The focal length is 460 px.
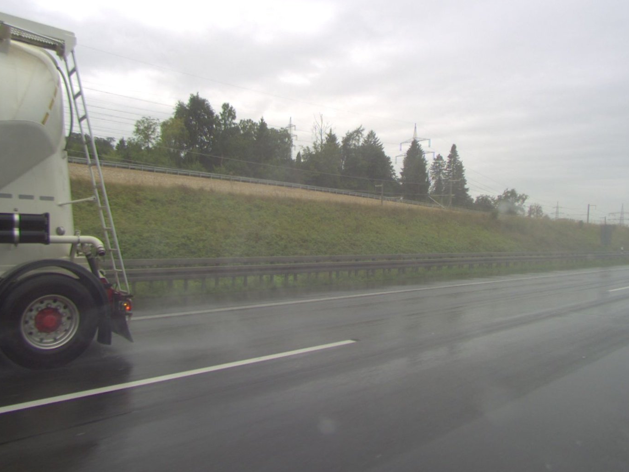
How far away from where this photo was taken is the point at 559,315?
9.08 m

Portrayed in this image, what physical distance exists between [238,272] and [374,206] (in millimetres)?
18421

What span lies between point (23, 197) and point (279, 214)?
17.4m

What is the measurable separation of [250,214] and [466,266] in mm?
10764

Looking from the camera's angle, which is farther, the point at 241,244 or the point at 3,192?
the point at 241,244

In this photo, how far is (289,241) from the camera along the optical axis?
20131 millimetres

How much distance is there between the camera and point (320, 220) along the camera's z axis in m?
24.2

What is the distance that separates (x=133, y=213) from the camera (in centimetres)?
1718

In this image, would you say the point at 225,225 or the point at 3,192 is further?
the point at 225,225

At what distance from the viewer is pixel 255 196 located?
2432 centimetres

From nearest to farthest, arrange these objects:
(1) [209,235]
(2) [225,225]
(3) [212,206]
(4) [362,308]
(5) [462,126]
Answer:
(5) [462,126]
(4) [362,308]
(1) [209,235]
(2) [225,225]
(3) [212,206]

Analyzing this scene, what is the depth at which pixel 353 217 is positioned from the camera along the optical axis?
26263 millimetres

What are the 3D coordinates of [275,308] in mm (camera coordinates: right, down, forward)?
(-857, 1507, 9843)

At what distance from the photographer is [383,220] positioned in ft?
92.4

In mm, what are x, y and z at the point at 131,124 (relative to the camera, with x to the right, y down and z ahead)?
(-2397, -1406, 5905)

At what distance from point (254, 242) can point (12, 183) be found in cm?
1356

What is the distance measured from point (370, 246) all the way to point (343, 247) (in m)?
1.88

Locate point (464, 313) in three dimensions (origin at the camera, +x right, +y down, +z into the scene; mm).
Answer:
(2907, 1458, 8949)

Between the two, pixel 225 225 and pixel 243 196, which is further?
pixel 243 196

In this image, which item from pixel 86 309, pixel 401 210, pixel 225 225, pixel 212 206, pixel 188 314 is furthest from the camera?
pixel 401 210

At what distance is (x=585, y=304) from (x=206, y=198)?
15.8 m

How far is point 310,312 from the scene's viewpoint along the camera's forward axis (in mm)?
8981

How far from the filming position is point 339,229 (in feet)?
77.9
